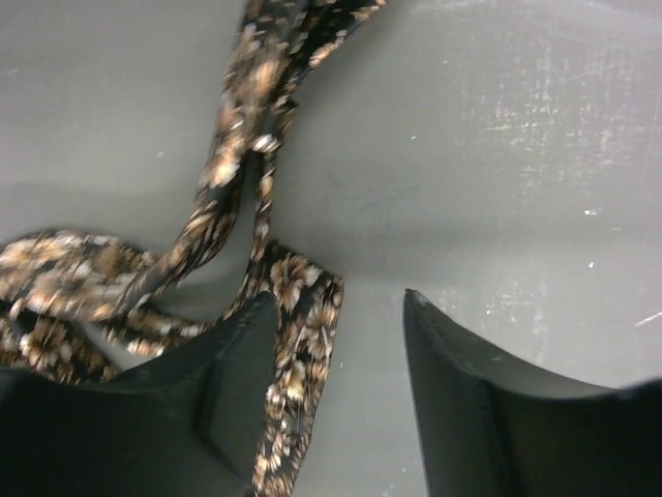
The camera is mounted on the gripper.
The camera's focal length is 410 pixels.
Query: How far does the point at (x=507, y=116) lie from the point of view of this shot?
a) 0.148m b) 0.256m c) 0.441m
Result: a
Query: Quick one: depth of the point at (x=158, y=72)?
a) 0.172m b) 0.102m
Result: a
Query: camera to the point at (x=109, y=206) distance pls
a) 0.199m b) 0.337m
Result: a
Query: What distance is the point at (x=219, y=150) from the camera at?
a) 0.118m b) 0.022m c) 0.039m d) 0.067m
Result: a
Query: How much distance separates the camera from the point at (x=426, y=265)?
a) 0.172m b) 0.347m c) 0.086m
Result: a
